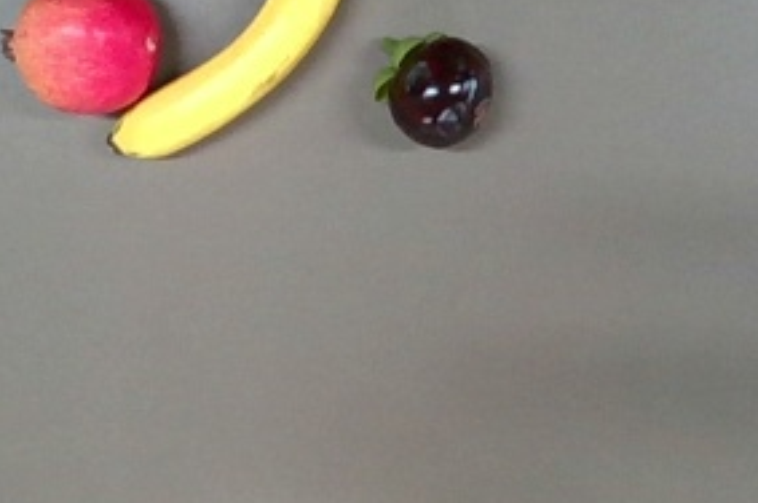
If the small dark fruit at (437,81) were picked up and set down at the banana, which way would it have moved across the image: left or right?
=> left
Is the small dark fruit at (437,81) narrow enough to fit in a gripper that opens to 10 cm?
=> yes
